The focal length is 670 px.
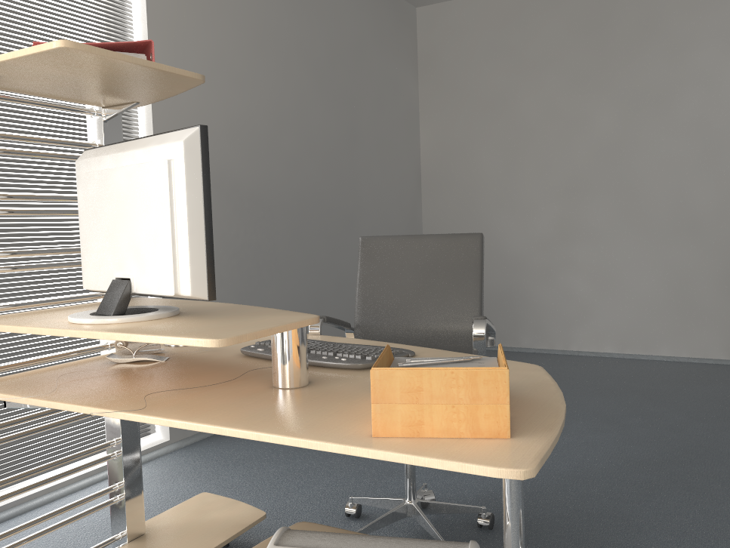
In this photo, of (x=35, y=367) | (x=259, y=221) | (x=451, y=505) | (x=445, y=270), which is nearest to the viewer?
(x=451, y=505)

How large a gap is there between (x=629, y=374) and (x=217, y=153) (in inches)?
124

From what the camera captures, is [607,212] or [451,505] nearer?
[451,505]

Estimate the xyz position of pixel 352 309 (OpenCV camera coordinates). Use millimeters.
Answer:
(-94, 258, 4918)

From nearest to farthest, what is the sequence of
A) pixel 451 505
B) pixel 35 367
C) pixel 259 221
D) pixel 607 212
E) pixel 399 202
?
pixel 451 505 < pixel 35 367 < pixel 259 221 < pixel 607 212 < pixel 399 202

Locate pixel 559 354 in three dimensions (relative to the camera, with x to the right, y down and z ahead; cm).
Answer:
(158, 65, 543)

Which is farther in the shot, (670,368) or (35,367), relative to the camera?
(670,368)

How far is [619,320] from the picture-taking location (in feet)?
17.1

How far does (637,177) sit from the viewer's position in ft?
16.6

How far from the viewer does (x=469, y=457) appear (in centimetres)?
100

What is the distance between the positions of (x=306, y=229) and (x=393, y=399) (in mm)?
3370

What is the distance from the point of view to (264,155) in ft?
13.2

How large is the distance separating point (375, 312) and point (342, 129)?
101 inches

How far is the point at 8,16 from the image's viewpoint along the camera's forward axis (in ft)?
8.86

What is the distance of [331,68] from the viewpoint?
15.3ft

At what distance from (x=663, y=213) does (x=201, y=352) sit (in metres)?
4.14

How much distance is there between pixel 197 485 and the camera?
2.88 metres

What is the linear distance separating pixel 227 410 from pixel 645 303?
177 inches

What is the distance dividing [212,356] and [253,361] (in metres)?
0.16

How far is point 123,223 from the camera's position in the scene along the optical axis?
1.56 m

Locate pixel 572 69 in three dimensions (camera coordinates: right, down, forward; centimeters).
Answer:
(164, -161, 525)

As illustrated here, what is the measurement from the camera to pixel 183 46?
3.44 m
